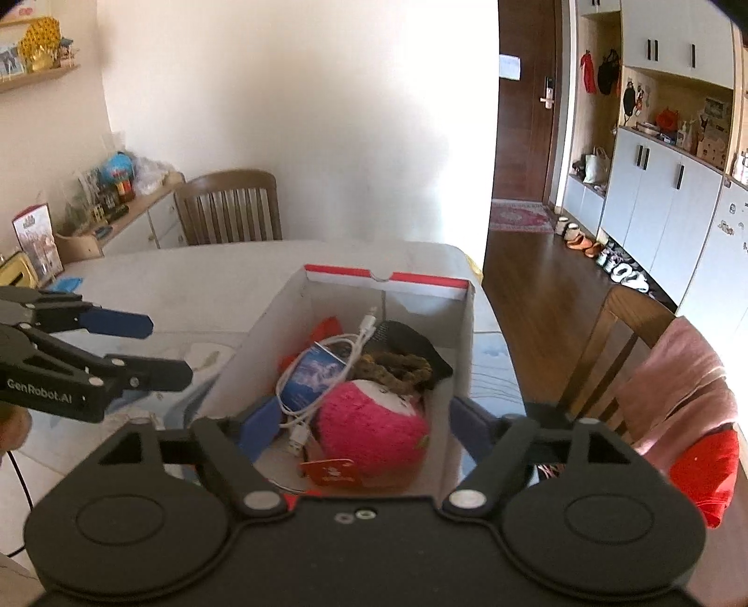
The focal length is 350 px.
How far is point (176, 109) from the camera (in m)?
1.052
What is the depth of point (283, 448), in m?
0.344
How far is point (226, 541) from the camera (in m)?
0.045
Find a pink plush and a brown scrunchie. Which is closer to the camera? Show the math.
Pink plush: pixel (356, 428), depth ~ 26.0 cm
Brown scrunchie: pixel (414, 374), depth ~ 32.5 cm
Comparison: 26.0 < 32.5
Closer to the camera: pink plush
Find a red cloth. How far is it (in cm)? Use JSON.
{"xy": [588, 68], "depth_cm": 172.9}
